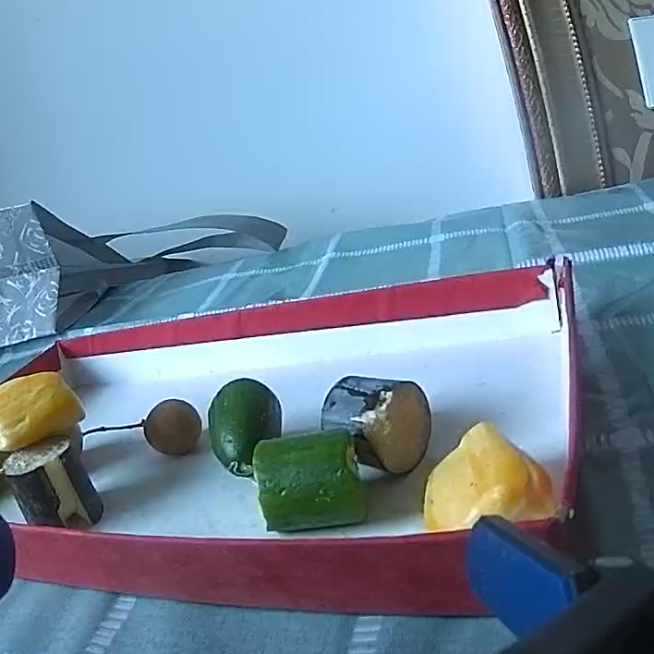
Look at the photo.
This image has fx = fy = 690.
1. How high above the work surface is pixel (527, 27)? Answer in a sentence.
Its height is 14.7 cm.
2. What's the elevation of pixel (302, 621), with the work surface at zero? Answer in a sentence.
It's 0.0 cm up.
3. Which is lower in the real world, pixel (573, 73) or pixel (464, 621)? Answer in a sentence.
Pixel (464, 621) is lower.
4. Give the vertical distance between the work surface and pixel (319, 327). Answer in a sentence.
It's 2.1 cm up.
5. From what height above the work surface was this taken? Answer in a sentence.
It's 14.9 cm up.
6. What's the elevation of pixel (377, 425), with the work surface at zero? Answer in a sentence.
It's 2.8 cm up.
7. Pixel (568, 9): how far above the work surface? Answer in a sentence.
It's 15.8 cm up.
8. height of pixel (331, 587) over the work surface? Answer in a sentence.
Its height is 1.6 cm.
